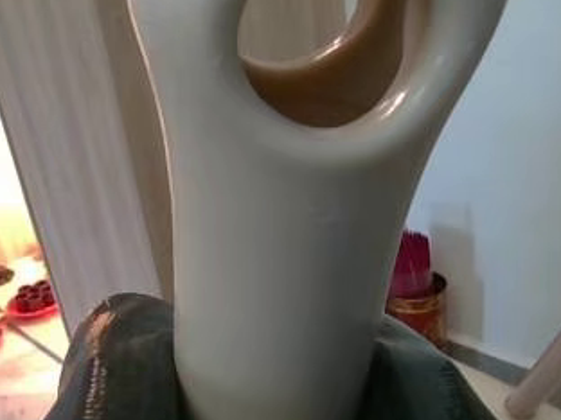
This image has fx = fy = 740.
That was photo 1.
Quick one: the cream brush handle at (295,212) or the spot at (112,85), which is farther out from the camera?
The spot at (112,85).
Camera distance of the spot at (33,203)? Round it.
1.20 meters.
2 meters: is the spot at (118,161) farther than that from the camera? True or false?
False.
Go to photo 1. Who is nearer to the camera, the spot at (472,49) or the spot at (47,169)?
The spot at (472,49).
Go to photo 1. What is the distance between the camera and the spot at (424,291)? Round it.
1.10 meters.
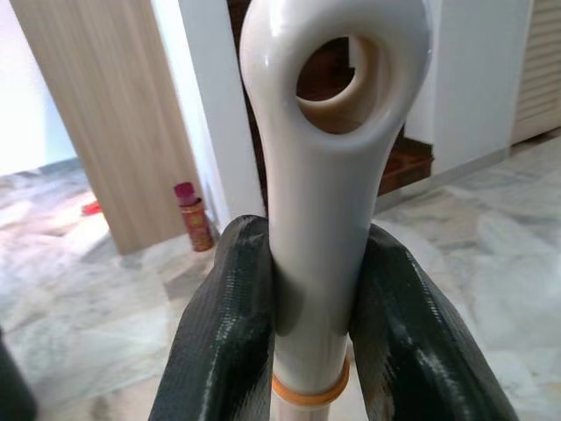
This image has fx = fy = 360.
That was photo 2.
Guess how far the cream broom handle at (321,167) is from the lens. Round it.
0.06 meters.
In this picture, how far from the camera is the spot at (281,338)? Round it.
0.09 meters.
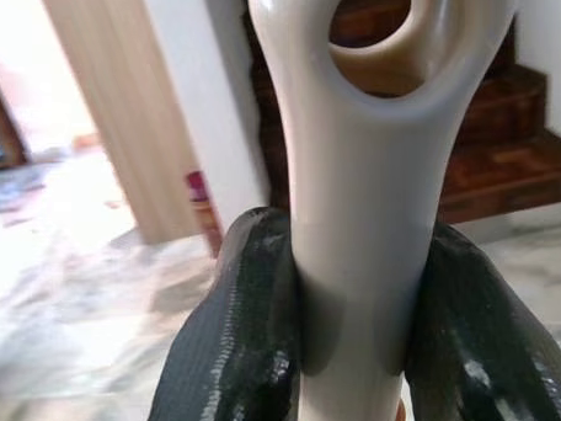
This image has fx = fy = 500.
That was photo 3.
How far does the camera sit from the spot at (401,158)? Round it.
0.06 meters.
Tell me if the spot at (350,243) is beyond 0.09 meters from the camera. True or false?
False.
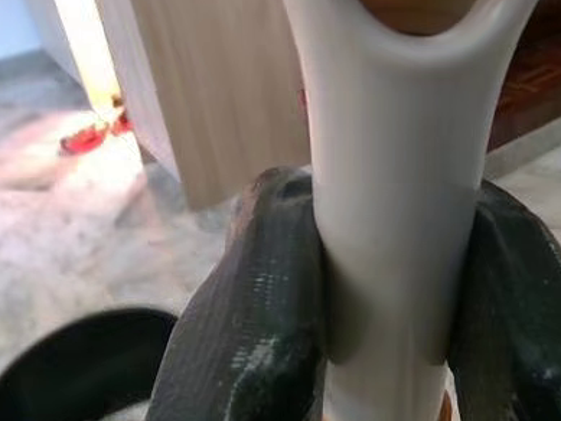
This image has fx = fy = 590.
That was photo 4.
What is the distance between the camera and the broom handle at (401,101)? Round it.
0.06 meters.
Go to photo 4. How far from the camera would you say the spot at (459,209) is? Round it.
0.07 meters.
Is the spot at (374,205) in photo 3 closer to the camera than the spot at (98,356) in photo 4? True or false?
True.
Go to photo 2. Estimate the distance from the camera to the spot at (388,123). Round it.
0.06 meters.
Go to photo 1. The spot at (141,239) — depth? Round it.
0.98 meters.
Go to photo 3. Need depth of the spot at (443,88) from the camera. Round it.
0.06 meters.
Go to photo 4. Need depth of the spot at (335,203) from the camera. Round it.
0.07 meters.
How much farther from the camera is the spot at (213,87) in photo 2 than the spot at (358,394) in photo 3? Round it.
0.97 meters.
